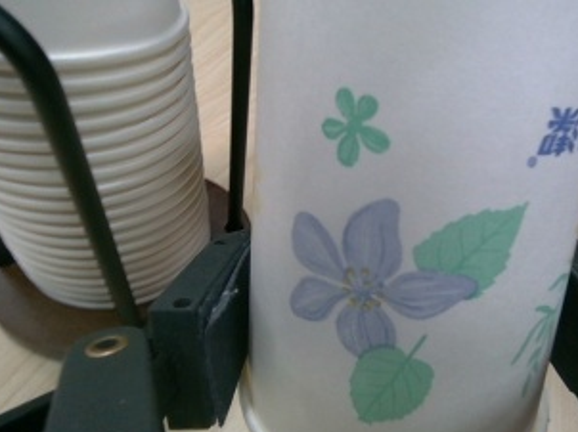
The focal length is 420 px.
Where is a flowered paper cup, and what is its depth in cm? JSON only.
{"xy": [433, 100], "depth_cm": 4.4}
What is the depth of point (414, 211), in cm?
4.8
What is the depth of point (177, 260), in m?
0.164
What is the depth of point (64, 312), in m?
0.156
